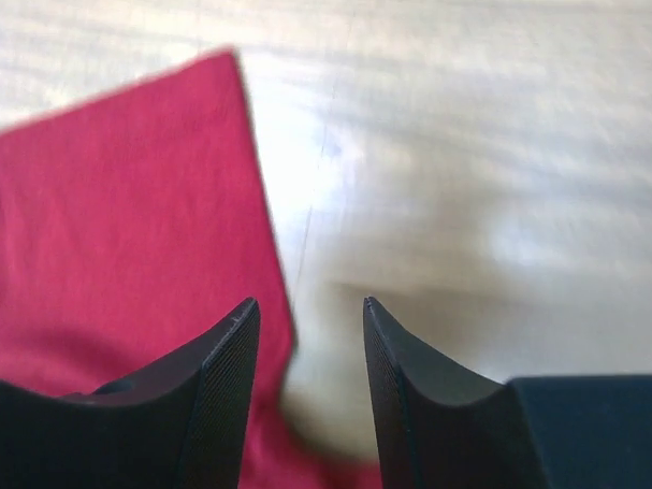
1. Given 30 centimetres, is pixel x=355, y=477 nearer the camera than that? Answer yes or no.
Yes.
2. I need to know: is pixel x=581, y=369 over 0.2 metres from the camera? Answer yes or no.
No.
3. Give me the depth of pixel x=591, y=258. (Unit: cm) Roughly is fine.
Roughly 15 centimetres.
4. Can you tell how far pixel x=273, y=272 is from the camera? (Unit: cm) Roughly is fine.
Roughly 18 centimetres.
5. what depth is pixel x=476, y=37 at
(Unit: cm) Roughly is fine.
Roughly 15 centimetres.
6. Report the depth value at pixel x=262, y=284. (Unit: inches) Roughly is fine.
Roughly 7 inches.
